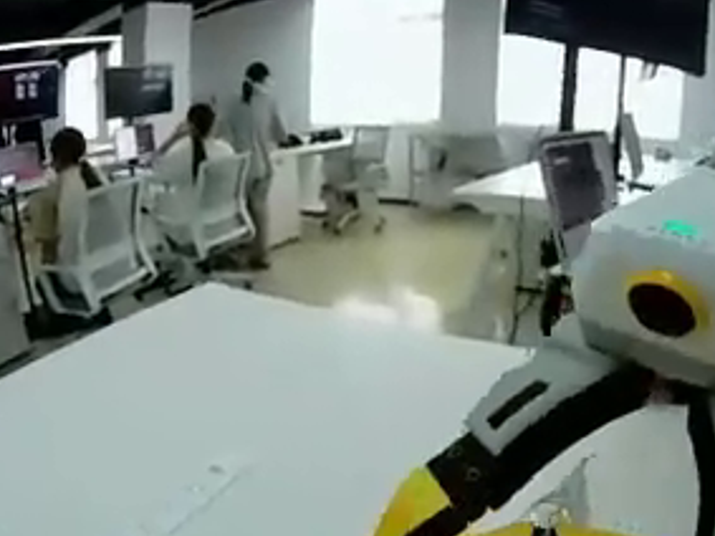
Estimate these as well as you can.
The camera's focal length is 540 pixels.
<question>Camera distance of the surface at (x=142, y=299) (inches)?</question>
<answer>Estimated at 130.1 inches.</answer>
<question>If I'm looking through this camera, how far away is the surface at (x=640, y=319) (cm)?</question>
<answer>Close to 14.6 centimeters.</answer>
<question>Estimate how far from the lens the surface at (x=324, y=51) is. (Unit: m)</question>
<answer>Roughly 5.920 meters from the viewpoint.</answer>
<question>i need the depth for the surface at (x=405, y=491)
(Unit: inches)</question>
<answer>About 7.3 inches.</answer>
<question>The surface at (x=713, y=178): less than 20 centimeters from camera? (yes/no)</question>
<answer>Yes</answer>
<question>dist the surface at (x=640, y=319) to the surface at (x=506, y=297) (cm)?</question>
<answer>319.9 centimeters</answer>
